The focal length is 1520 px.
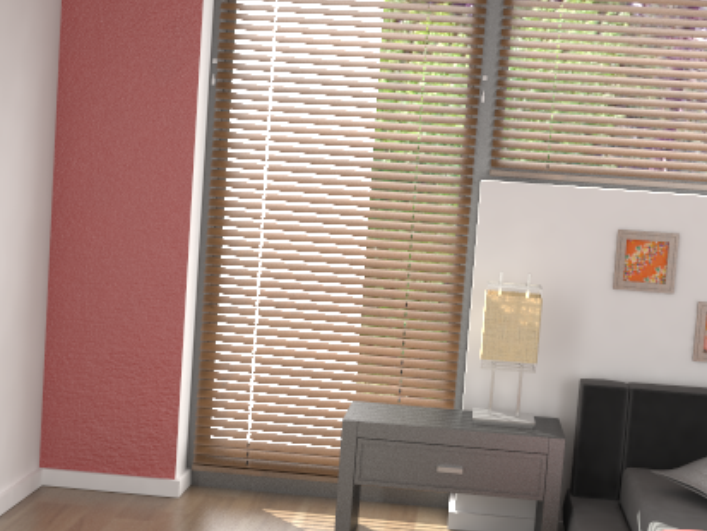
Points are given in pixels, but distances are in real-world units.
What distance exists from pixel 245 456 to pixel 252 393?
24 centimetres

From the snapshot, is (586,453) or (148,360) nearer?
(586,453)

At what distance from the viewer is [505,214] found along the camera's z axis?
5.14 metres

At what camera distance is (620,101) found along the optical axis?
5355 mm

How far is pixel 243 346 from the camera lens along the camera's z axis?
5.53 metres

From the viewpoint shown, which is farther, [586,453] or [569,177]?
[569,177]

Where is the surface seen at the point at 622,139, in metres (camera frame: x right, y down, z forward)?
(0.94, -0.44, 5.38)

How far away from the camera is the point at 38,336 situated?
5.31m

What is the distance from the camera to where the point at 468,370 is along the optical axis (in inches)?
204

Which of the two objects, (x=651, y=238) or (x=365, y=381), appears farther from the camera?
(x=365, y=381)

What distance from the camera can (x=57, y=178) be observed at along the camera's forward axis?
5355 millimetres

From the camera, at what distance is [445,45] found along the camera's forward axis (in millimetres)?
5455

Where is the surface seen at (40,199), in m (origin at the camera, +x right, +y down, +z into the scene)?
(-1.08, -0.23, 5.22)

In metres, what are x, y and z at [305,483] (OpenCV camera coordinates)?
(-0.18, 0.81, 5.56)

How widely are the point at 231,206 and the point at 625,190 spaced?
140 cm

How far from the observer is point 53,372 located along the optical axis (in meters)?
5.40

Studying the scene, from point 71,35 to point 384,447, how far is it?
183 cm

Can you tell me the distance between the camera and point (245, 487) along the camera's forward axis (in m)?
5.58

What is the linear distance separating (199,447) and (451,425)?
1167mm

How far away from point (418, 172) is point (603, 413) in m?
1.13

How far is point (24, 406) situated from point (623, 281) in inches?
82.1
